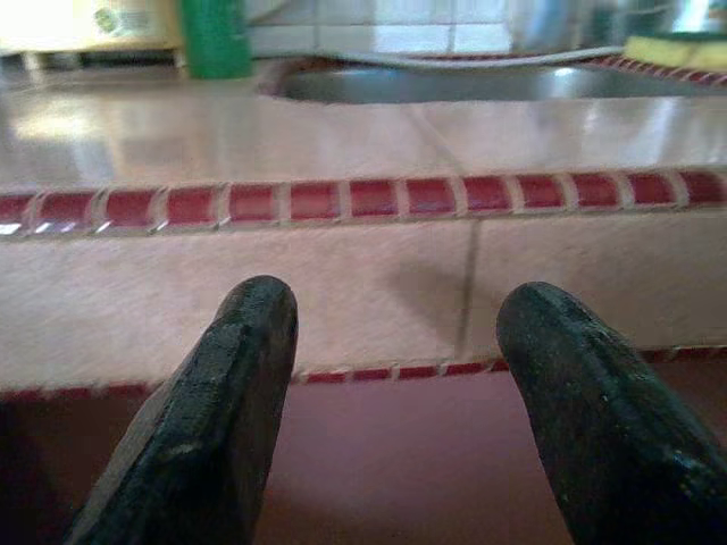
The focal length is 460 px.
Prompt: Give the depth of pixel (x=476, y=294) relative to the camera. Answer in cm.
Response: 17.4

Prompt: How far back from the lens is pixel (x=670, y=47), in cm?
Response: 46.5

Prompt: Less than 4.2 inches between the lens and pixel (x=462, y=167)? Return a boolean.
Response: False

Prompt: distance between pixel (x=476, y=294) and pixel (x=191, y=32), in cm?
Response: 35.8

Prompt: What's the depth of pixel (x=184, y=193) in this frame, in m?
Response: 0.158

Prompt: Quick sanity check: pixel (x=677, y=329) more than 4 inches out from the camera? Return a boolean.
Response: True

